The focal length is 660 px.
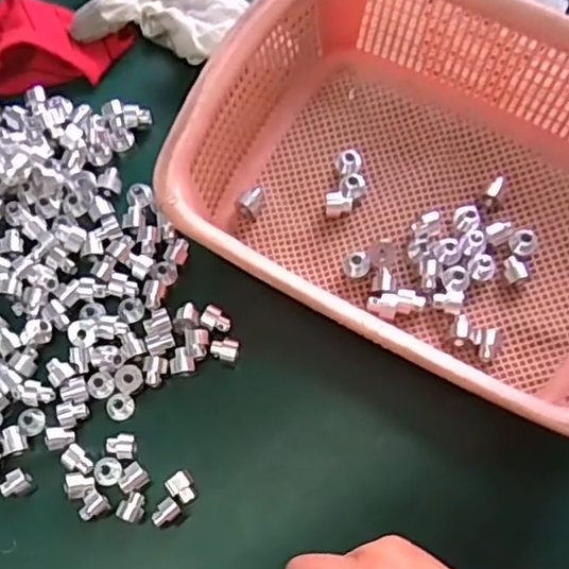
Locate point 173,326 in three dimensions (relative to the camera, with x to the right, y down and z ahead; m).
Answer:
(-0.071, 0.030, 0.409)

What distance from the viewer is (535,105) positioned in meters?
0.453

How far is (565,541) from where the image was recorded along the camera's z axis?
0.399m

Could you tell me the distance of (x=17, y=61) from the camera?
476mm

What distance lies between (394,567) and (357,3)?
1.136ft

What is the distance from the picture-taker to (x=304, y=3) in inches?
17.33

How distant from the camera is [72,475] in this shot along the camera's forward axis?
371 millimetres

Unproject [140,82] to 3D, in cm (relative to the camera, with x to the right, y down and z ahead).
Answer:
(-10.3, -13.5, 48.5)

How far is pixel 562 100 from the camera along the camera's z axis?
1.443ft

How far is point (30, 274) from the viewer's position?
42.2 centimetres

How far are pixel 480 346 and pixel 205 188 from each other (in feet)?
0.635

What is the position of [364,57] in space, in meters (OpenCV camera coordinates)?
(0.051, -0.146, 0.481)

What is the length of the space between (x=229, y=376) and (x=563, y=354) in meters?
0.203

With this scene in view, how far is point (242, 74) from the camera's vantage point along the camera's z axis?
16.43 inches

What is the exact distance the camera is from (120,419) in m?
0.393

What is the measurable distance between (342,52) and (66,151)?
199 millimetres
